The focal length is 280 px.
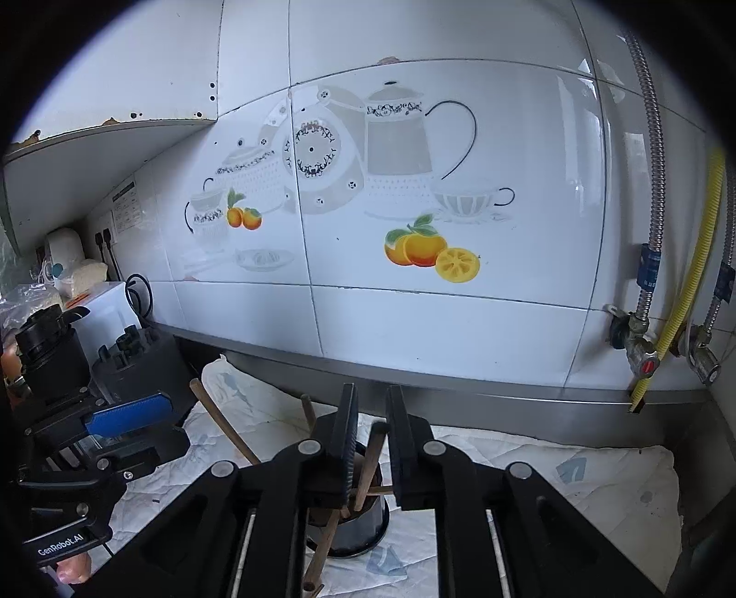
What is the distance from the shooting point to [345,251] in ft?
1.02

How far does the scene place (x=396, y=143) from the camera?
23.8 centimetres

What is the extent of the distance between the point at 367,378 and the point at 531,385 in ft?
0.69

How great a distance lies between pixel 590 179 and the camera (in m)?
0.18

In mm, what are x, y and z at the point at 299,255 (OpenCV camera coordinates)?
(-86, -76, 334)

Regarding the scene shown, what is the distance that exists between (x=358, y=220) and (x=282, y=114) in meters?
0.16

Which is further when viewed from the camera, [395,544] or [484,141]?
[395,544]

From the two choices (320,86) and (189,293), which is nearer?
(320,86)

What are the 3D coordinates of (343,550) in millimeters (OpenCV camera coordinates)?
(-28, 251, 227)

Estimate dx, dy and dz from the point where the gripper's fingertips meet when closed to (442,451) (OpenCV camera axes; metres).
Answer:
(0.020, 0.003, -0.054)

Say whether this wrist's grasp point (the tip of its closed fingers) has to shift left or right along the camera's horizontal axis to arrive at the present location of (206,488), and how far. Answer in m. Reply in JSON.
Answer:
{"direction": "left", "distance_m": 0.044}

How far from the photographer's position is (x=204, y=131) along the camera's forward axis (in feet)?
0.95

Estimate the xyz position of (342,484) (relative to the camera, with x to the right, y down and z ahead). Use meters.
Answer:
(-0.007, 0.045, 0.067)

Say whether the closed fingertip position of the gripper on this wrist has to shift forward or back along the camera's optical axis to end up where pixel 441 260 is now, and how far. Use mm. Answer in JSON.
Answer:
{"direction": "forward", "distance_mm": 151}

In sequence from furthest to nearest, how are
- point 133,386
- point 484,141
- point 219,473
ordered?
point 133,386, point 484,141, point 219,473

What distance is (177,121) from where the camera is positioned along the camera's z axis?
0.724ft

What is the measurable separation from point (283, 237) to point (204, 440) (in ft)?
1.16

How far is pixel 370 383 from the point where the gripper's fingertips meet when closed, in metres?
0.23

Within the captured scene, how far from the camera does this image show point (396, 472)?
2.88 inches

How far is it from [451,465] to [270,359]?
0.38 meters

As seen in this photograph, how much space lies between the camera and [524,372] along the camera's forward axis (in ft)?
0.99

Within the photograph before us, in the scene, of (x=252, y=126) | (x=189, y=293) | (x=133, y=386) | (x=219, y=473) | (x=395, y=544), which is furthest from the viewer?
(x=189, y=293)

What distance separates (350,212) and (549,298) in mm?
232

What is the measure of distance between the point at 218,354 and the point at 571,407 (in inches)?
21.42

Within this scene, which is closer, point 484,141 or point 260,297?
point 484,141

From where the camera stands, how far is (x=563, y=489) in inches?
9.87

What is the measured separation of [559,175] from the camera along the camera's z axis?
0.645 ft
